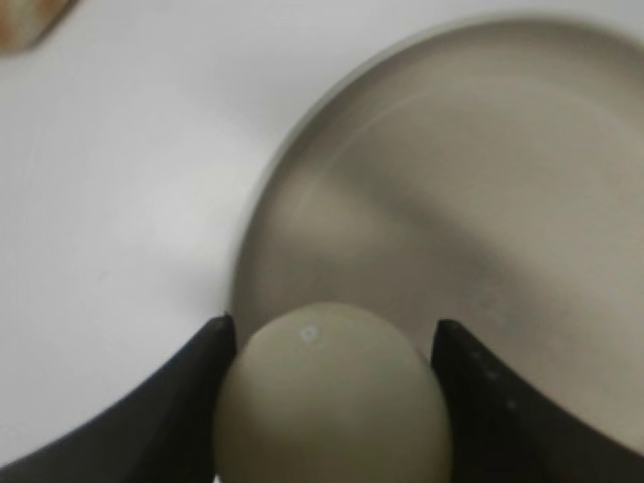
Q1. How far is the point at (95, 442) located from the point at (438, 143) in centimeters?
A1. ~16.4 cm

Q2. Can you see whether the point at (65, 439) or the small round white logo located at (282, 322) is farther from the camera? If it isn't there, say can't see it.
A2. can't see it

